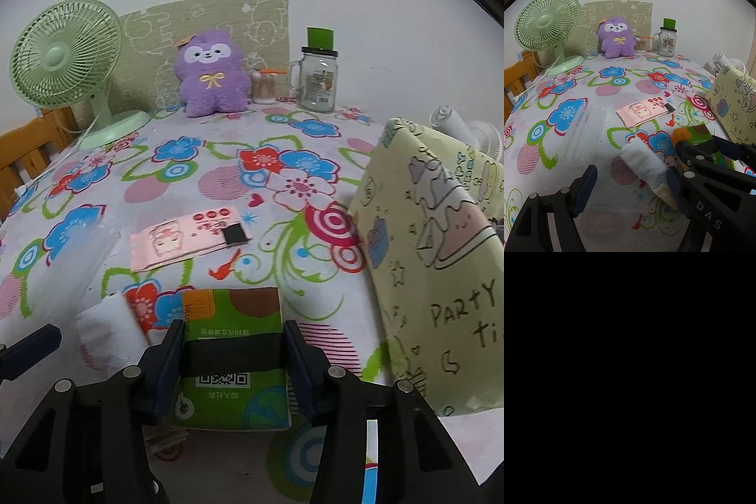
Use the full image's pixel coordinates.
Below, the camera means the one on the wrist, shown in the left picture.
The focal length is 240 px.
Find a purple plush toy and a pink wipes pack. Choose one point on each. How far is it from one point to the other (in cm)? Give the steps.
Purple plush toy: pixel (214, 73), depth ~ 33.2 cm
Pink wipes pack: pixel (189, 237), depth ~ 17.5 cm
Gap in the image plane ~ 32.8 cm
Depth gap = 33.2 - 17.5 = 15.7 cm
Total distance = sqrt(gap in the image plane**2 + depth gap**2) = sqrt(32.8**2 + 15.7**2) = 36.4 cm
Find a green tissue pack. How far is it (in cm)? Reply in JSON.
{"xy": [232, 329], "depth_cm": 11.0}
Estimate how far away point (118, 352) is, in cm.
11.5
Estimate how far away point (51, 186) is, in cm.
29.2
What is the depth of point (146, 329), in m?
0.141
